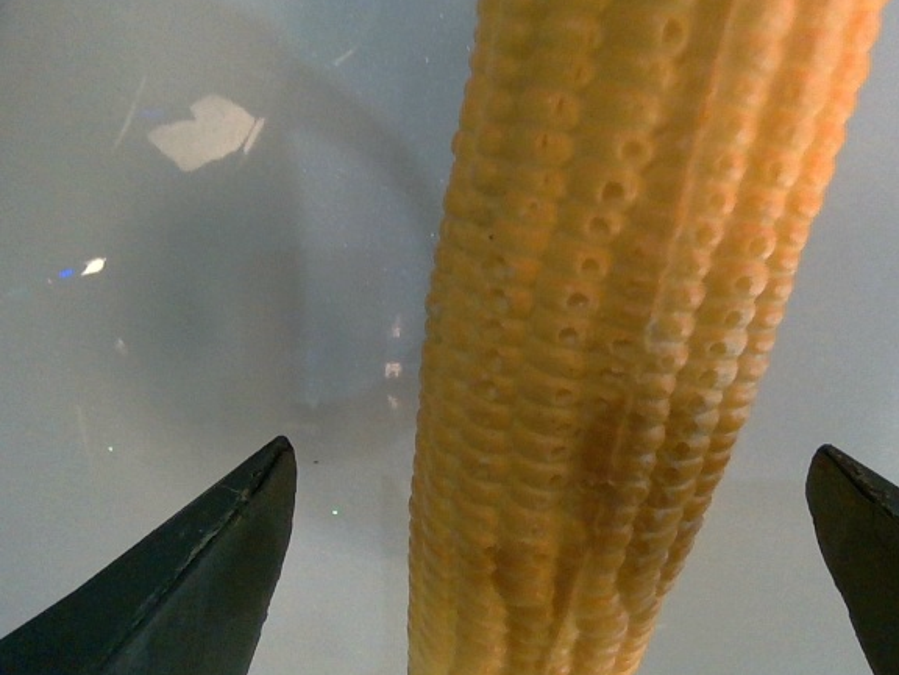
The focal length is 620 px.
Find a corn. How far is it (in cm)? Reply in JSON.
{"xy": [660, 94], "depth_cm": 6.5}
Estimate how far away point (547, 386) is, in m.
0.075
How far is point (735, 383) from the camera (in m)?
0.078
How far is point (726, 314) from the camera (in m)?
0.073
